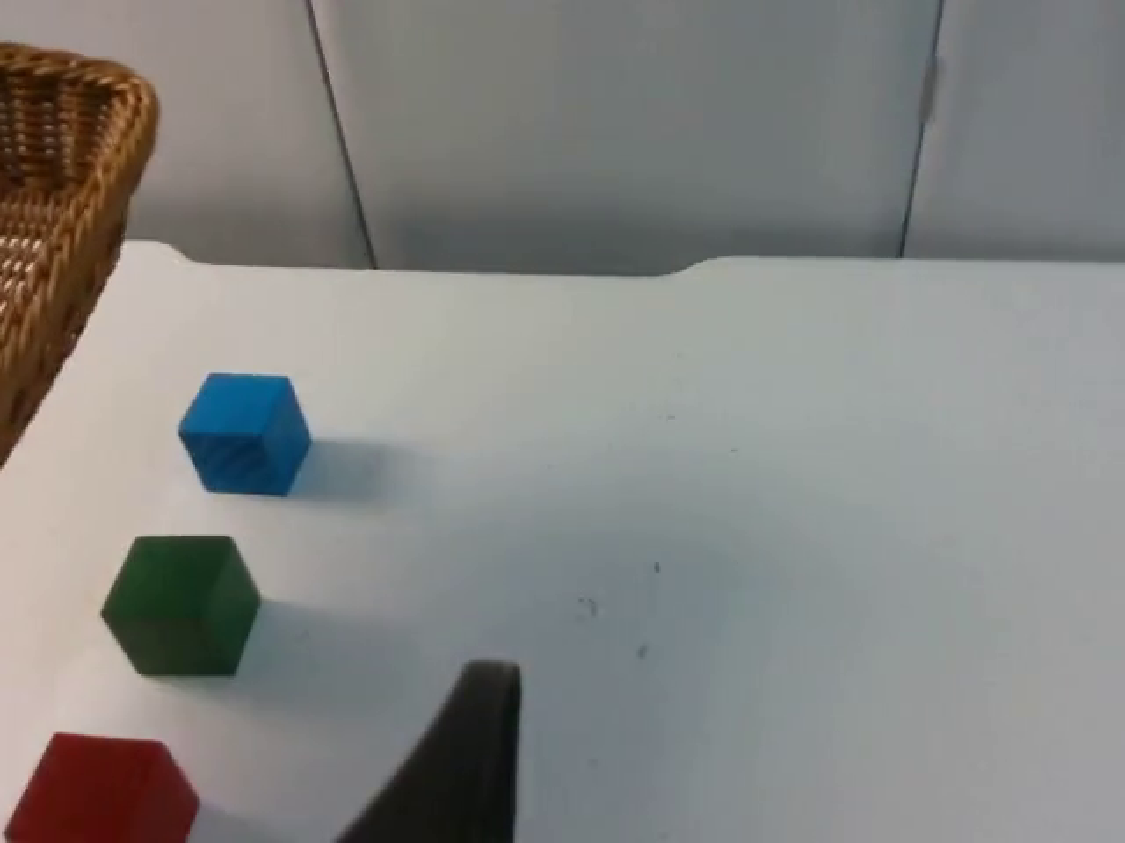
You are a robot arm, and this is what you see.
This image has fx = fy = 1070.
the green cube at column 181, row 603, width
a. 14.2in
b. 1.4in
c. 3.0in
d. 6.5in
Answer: c
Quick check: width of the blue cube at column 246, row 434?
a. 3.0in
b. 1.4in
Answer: a
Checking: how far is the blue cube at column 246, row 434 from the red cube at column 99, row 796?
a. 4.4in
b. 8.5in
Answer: b
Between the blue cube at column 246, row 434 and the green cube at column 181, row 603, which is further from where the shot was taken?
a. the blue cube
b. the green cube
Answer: a
